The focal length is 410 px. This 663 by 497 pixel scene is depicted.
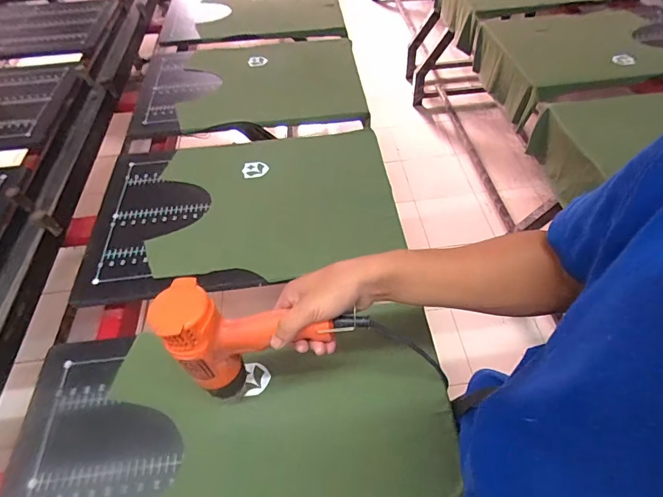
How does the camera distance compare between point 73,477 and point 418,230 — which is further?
point 418,230

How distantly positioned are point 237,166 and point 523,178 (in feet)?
5.030

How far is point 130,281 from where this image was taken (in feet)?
2.351

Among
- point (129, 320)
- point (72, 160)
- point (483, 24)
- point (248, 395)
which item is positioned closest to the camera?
point (248, 395)

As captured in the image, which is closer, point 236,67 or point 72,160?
point 72,160

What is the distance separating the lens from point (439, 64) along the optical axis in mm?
2246

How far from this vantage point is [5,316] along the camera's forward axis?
675 mm

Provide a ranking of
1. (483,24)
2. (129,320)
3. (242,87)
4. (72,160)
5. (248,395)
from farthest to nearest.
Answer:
1. (483,24)
2. (242,87)
3. (72,160)
4. (129,320)
5. (248,395)

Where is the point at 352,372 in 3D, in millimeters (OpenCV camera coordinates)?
(33, 184, 602)

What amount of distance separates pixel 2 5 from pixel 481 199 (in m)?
2.003

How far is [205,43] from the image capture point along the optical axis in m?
1.228

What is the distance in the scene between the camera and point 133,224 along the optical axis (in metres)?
0.809

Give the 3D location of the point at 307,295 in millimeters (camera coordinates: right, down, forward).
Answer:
(-24, 48, 415)

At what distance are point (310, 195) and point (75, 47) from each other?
91.5 centimetres

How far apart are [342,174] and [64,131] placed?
0.700 m

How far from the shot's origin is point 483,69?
3.863 ft

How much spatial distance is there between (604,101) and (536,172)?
0.996 m

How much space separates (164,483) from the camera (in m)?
0.530

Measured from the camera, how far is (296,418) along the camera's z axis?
0.578m

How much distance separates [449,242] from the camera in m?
2.008

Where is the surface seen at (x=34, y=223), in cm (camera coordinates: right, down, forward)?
(-51.7, -4.4, 73.4)

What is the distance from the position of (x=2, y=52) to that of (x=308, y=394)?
1.394 metres

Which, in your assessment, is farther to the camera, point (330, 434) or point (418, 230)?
point (418, 230)
